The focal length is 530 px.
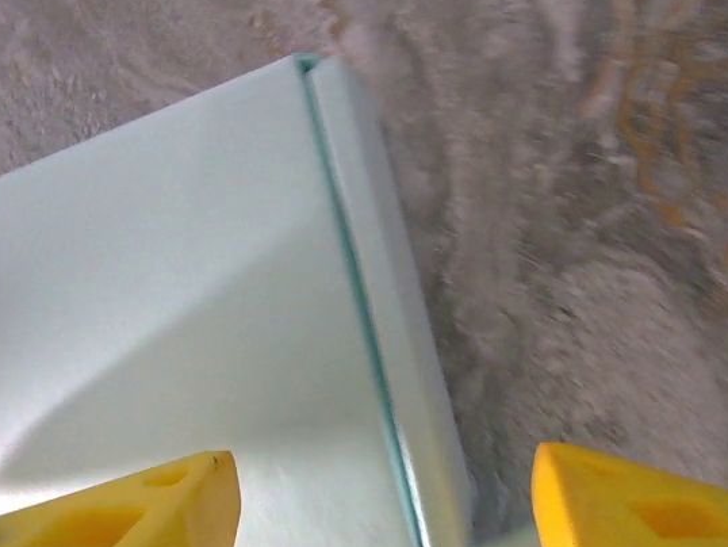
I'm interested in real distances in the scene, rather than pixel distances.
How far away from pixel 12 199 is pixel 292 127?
7.1cm

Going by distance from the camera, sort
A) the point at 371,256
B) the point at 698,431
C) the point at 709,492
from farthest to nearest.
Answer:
the point at 698,431 → the point at 371,256 → the point at 709,492

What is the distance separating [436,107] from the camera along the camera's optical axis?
0.14 metres

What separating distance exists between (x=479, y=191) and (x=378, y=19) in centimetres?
5.4

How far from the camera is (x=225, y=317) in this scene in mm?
107

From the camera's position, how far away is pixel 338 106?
0.10 m

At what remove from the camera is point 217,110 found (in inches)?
4.22

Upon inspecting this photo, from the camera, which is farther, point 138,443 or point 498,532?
point 498,532

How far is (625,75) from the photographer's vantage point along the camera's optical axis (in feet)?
0.40

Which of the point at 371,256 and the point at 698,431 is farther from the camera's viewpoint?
the point at 698,431

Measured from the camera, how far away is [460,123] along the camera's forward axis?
0.14m

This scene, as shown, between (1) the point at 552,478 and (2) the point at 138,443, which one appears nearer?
(1) the point at 552,478

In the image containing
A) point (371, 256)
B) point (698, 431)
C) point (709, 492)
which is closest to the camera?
point (709, 492)

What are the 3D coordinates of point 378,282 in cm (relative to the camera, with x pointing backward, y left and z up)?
(-9.9, -0.3, -0.2)

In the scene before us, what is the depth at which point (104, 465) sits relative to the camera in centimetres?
11.7

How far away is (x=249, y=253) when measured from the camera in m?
0.10

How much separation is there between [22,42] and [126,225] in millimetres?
113

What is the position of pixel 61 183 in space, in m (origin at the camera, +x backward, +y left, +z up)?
(-0.119, 0.067, 0.020)

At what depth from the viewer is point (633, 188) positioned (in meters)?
0.12

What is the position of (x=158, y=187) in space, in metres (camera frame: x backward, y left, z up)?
(-0.111, 0.043, 0.018)

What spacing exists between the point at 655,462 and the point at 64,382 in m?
0.14

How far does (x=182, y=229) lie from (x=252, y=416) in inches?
1.60
